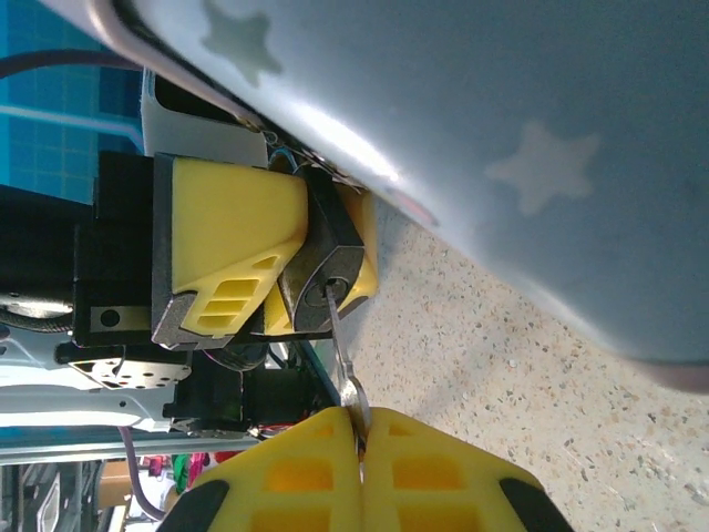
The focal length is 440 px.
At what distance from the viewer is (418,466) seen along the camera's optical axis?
7.2 cm

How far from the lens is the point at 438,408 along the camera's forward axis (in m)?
0.247

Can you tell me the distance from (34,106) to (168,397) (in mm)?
501

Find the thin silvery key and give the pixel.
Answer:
[341, 338]

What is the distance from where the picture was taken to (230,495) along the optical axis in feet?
0.198

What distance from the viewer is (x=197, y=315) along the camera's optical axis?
0.119 metres

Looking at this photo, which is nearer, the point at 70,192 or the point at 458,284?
the point at 458,284

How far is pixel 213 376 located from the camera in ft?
1.406

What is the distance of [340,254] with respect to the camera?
9.5cm

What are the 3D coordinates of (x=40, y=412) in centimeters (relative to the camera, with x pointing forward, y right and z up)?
(35.3, -26.0, -11.7)

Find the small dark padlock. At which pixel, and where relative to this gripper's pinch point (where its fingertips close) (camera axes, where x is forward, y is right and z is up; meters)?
(328, 272), offset (0.007, -0.008, 0.034)

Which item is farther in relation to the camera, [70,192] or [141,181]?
[70,192]

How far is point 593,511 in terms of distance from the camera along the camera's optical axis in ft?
0.491

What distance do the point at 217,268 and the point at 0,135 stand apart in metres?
0.719

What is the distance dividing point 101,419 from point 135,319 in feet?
0.945

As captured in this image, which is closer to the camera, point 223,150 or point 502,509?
point 502,509

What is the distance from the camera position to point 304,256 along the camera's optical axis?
0.102 meters

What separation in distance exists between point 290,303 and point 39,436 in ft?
2.335

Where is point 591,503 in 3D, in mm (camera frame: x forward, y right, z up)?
(151, 83, -82)
